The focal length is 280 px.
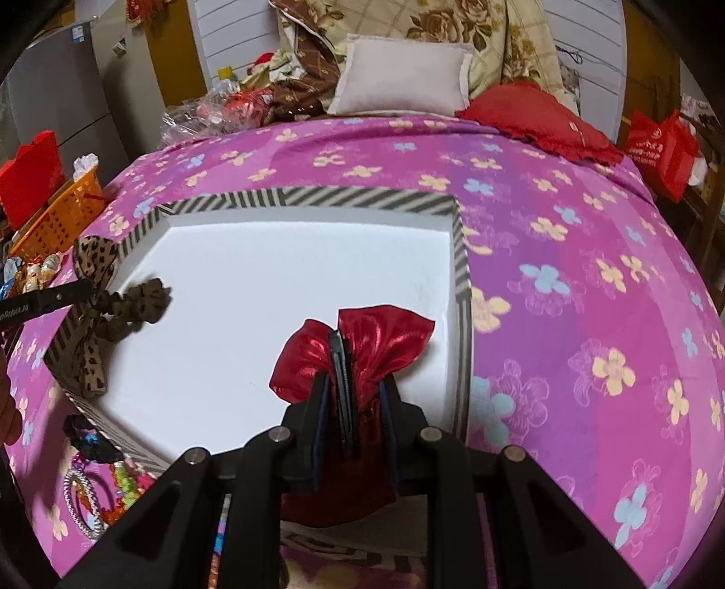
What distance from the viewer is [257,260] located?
0.22m

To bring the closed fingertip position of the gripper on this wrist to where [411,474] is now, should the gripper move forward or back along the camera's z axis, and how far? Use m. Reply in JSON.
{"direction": "back", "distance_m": 0.064}

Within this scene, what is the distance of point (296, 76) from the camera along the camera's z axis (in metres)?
0.64

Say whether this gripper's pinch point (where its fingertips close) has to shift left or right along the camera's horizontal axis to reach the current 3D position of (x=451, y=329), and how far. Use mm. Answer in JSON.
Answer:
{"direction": "right", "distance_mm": 57}

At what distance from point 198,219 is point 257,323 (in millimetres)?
176

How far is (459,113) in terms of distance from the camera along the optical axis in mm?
543

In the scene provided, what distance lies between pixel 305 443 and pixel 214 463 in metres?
0.03

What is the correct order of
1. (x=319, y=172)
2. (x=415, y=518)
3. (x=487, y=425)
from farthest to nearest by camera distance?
(x=319, y=172) → (x=487, y=425) → (x=415, y=518)

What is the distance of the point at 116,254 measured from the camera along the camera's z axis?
0.695 feet

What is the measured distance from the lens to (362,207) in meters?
0.21

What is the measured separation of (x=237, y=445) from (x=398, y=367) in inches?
3.64

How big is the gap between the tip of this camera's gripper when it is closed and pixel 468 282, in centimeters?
7.7

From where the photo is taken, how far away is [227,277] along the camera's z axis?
0.683 feet

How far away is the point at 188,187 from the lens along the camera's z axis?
13.81 inches

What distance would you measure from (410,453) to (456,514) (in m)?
0.03

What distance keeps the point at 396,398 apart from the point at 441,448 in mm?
31

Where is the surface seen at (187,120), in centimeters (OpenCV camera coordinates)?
(-56.7, -66.0, 67.3)

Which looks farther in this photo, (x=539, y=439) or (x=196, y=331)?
(x=196, y=331)

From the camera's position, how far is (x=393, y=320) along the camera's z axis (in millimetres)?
123

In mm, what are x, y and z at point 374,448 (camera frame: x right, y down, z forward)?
(9, 53, 97)

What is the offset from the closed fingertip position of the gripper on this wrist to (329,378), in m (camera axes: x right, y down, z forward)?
(-0.010, -0.008, -0.018)

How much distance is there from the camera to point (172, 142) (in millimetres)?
659

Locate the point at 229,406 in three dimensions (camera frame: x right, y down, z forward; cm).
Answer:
(-6.8, 5.5, 14.0)

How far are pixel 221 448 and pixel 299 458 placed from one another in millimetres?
83

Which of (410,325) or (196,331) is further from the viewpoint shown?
(196,331)

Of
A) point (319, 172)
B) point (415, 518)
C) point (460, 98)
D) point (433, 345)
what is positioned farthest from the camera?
point (460, 98)

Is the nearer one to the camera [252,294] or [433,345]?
[433,345]
